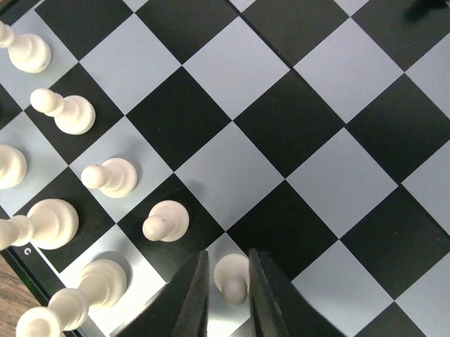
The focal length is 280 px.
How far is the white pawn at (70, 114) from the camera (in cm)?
9.8
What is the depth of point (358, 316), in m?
0.106
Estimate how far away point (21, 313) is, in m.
0.128
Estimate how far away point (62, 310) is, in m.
0.078
